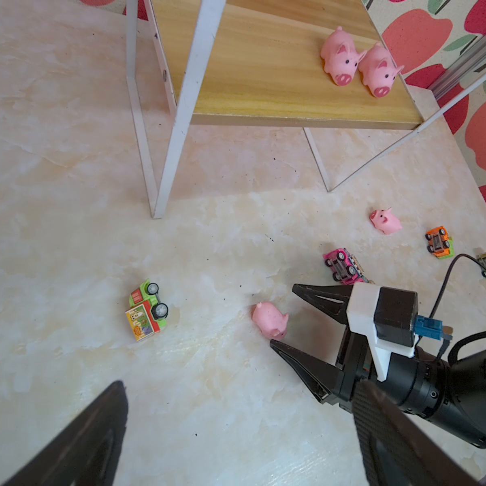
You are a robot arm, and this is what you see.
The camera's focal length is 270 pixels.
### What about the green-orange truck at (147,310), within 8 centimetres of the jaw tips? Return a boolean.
false

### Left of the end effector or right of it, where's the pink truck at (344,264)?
right

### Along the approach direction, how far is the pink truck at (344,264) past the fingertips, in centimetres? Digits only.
26.0

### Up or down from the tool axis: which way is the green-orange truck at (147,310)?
down

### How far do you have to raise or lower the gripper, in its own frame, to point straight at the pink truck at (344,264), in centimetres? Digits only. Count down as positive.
11.4

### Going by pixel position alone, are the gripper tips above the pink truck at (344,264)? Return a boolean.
false

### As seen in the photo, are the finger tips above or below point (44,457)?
above

